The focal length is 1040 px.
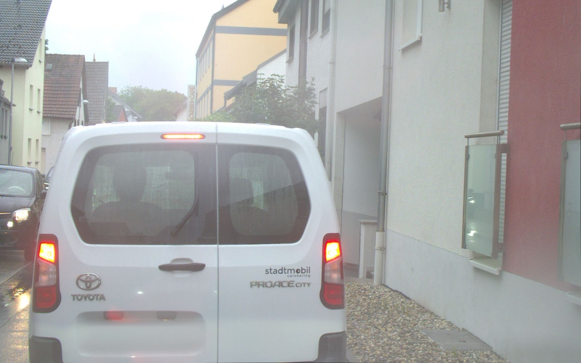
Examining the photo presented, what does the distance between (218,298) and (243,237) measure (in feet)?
1.14

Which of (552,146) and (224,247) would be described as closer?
(224,247)

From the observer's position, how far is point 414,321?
10618 millimetres

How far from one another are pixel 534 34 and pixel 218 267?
387 cm

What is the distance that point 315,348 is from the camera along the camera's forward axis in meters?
5.56

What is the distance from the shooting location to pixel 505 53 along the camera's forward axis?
30.8 feet

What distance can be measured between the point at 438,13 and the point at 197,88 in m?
62.2

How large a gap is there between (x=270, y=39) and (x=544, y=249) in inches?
1862

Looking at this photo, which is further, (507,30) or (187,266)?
(507,30)

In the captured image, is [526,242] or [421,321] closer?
[526,242]

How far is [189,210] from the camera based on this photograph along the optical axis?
5.50 metres

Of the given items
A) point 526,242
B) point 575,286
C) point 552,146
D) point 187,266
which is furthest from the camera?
point 526,242

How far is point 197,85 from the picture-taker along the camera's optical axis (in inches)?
2881

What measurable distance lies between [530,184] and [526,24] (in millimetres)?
1319

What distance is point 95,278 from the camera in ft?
17.8

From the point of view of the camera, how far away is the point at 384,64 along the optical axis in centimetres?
1518

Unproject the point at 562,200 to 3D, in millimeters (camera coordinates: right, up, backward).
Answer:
(1947, -163, -7384)

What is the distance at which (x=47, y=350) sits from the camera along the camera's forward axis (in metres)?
5.37

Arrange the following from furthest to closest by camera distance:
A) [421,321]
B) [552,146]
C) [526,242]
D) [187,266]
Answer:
[421,321] → [526,242] → [552,146] → [187,266]

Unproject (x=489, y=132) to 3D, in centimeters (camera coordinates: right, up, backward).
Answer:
(182, 41, -940)

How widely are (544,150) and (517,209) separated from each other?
2.58 feet

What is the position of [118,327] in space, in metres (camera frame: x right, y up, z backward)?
(-0.89, -0.78, -5.43)

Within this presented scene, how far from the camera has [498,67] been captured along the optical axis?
9.40m
